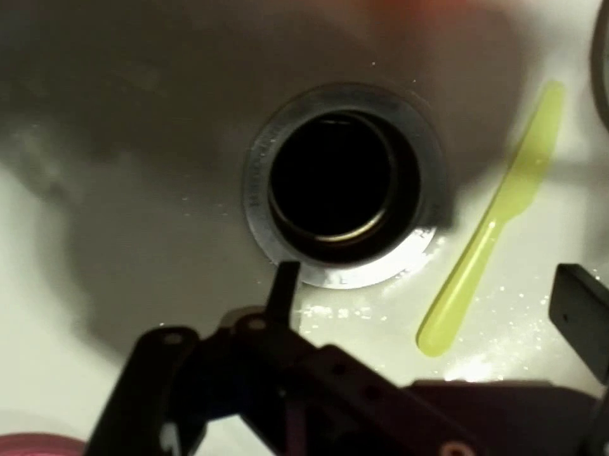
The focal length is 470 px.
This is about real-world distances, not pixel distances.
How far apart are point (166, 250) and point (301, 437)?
0.526ft

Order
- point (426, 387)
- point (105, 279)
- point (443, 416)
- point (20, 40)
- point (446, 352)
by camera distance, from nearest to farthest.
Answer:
point (443, 416) < point (426, 387) < point (20, 40) < point (105, 279) < point (446, 352)

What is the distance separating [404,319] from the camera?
0.907ft

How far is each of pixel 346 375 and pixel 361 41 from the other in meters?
0.19

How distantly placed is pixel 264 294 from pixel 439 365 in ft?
0.40

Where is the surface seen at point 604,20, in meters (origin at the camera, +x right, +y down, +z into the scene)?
(0.160, -0.111, 0.238)

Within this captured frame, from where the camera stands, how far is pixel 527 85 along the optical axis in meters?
0.25

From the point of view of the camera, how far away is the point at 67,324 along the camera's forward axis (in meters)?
0.24

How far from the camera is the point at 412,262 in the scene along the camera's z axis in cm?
26.9

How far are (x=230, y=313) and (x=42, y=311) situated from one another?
3.53 inches

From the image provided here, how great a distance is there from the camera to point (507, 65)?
243mm

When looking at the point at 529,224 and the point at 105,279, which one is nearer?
the point at 105,279

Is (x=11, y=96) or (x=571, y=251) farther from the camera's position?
(x=571, y=251)

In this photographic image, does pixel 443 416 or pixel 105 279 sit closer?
pixel 443 416

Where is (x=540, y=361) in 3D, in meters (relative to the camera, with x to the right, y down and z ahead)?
(0.153, 0.087, 0.292)

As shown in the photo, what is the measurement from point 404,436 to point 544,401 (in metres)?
0.04

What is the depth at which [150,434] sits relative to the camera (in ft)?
0.27

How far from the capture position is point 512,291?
11.02 inches

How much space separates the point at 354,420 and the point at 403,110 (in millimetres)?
196

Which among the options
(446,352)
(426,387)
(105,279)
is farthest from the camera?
(446,352)

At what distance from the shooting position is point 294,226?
0.26 metres

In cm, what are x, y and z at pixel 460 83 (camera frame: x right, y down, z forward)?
(8.3, -7.7, 24.4)

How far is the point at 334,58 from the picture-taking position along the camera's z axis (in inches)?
9.04
